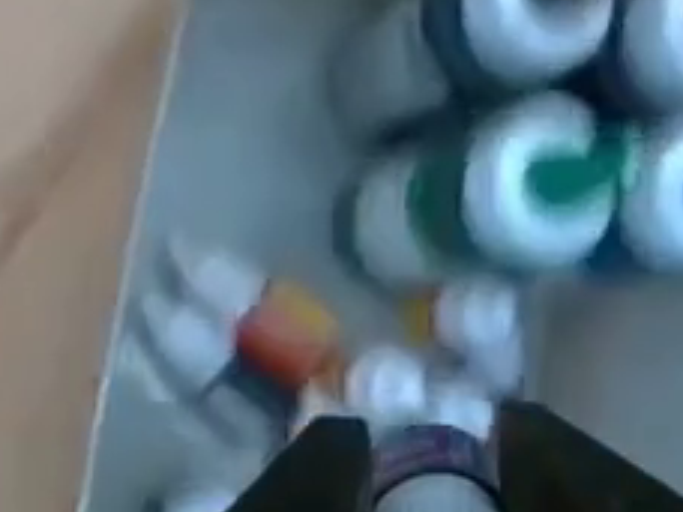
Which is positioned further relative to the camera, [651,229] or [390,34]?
[390,34]

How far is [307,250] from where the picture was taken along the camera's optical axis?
10.59 inches

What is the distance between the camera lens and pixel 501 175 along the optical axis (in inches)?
7.29

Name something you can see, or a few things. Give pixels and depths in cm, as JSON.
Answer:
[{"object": "pale bin", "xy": [160, 214], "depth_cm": 25.8}]

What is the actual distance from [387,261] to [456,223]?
40 millimetres

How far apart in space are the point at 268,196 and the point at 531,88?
90 mm

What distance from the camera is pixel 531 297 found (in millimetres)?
288

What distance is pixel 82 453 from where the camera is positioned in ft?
0.810

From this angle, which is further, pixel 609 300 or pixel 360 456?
pixel 609 300

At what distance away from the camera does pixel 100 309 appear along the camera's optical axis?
0.252m

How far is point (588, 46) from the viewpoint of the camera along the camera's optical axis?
19.3 centimetres

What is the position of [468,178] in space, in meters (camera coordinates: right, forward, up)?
(0.025, 0.194, 0.015)

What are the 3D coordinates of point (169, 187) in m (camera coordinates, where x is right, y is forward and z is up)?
(-0.045, 0.259, 0.018)

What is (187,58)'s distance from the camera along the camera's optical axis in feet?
0.864

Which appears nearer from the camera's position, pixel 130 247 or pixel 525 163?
pixel 525 163

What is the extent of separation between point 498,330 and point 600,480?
0.517 ft

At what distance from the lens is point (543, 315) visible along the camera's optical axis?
0.287 m
